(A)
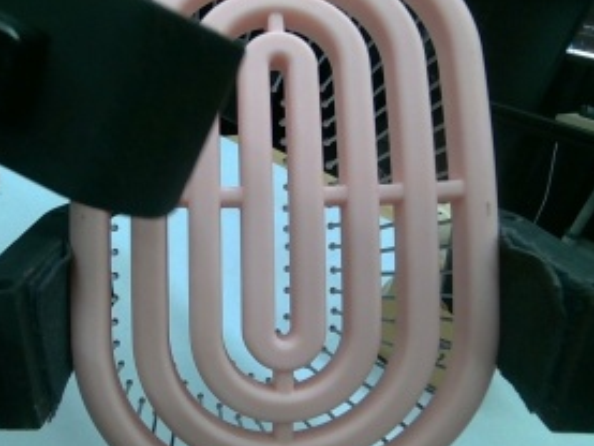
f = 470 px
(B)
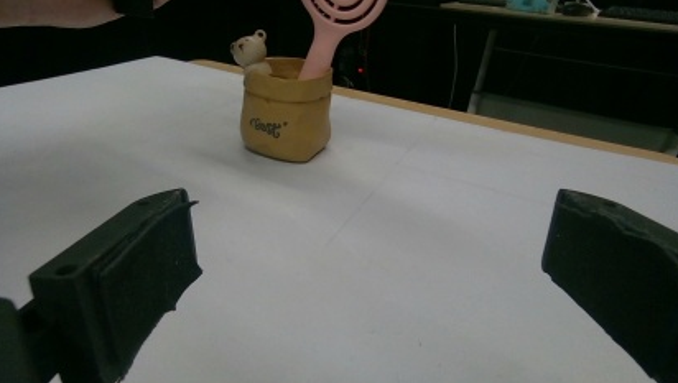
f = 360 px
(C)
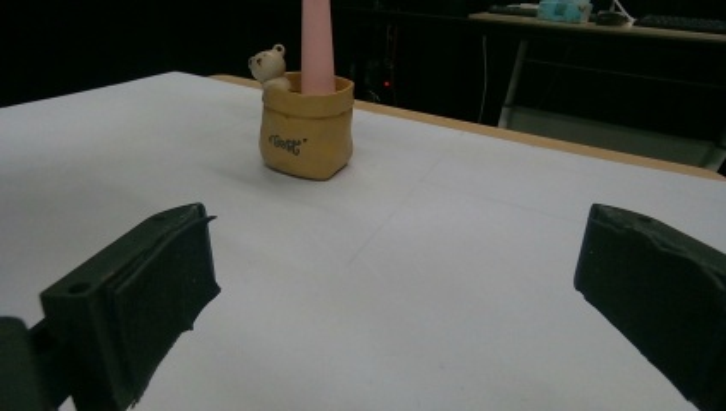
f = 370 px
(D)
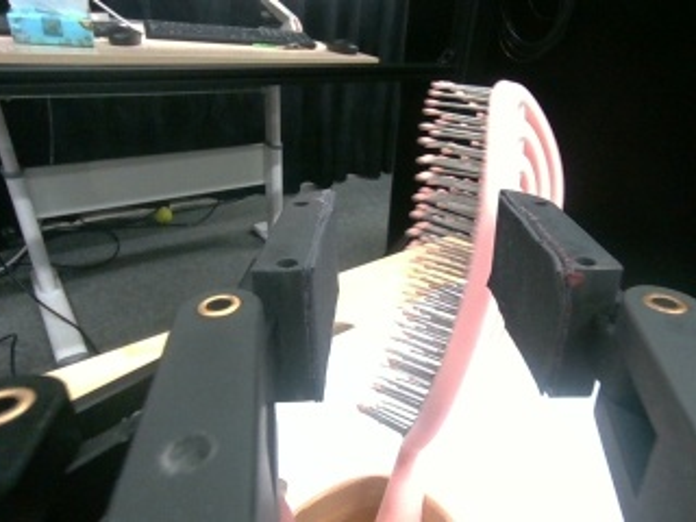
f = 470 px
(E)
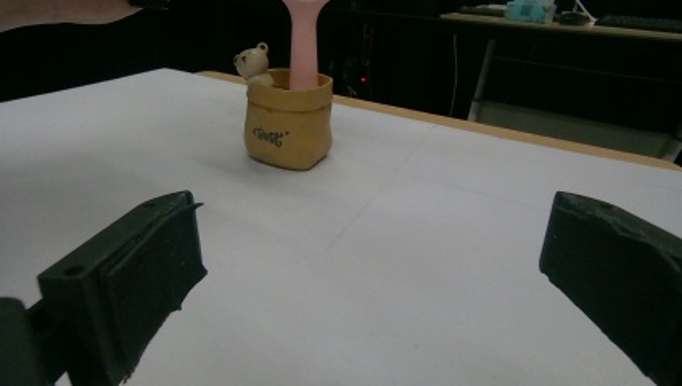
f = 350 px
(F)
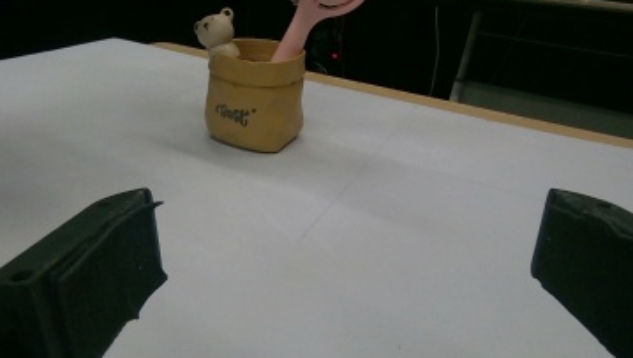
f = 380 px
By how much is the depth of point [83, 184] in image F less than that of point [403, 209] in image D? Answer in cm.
123.8

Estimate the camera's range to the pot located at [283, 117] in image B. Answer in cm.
30.0

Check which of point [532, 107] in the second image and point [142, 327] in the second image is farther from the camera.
point [532, 107] in the second image

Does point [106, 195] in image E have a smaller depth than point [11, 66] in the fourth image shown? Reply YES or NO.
YES.

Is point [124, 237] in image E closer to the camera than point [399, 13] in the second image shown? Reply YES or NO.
YES.

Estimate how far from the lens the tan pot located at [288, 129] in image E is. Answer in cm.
30.4

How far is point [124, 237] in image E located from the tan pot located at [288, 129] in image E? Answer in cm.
24.8

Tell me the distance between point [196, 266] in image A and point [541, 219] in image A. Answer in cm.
174.1

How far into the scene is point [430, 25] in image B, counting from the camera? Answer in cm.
160.4

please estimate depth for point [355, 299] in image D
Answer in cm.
44.5

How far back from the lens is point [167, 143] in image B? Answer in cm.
34.6

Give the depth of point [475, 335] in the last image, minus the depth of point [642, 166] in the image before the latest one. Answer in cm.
-17.8

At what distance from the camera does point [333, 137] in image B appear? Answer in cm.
38.0

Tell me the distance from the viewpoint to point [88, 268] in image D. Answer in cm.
167.7

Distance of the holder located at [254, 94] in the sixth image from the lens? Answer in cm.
29.5

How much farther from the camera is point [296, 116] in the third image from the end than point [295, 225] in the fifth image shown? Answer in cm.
185.3

